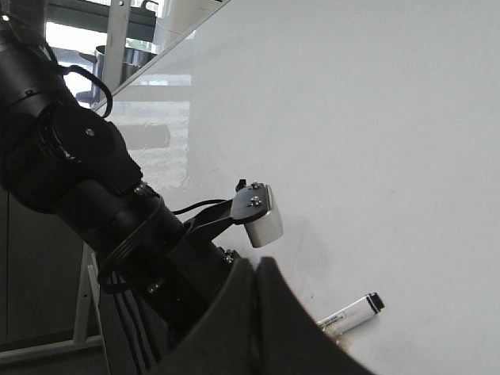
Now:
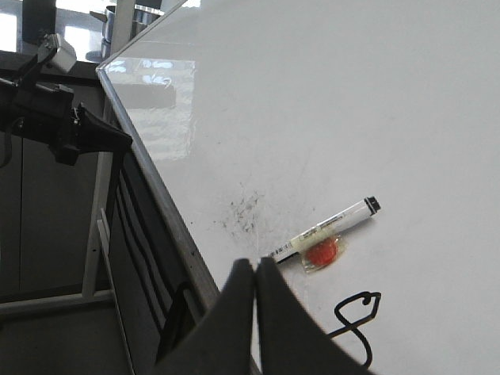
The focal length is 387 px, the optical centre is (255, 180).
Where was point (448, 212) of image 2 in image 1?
[460, 313]
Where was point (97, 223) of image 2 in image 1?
[87, 268]
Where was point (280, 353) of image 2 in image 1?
on the gripper
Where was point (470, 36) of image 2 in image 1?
[471, 102]
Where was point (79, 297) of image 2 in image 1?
[71, 344]
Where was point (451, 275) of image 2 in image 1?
out of view
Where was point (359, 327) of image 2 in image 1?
out of view
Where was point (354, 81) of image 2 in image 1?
[349, 145]
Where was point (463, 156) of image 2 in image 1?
[472, 244]
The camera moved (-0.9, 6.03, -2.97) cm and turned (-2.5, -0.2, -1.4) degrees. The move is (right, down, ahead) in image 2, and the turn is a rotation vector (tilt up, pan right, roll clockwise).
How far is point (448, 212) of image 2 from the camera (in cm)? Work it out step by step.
Match in image 1: (460, 313)
Lens distortion: small
Without the rotation = (460, 313) rotated by (2.5, 0.2, 1.4) degrees = (456, 300)
Shift in y = 300 - 212 = 88 px
Pixels from centre = 300 - 180 = 120 px
Depth = (focal length × move down - pixels from centre × move ahead) / shift = (387 × 6.03 - 120 × (-2.97)) / 88 = (2333.61 - (-356.4)) / 88 = 2690.01 / 88 = 30.6 cm
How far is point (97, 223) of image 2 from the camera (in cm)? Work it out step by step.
Match in image 1: (87, 268)
Lens distortion: small
Without the rotation = (87, 268) rotated by (2.5, 0.2, 1.4) degrees = (88, 246)
Shift in y = 246 - 223 = 23 px
Pixels from centre = 246 - 180 = 66 px
Depth = (focal length × move down - pixels from centre × move ahead) / shift = (387 × 6.03 - 66 × (-2.97)) / 23 = (2333.61 - (-196.02)) / 23 = 2529.63 / 23 = 110.0 cm
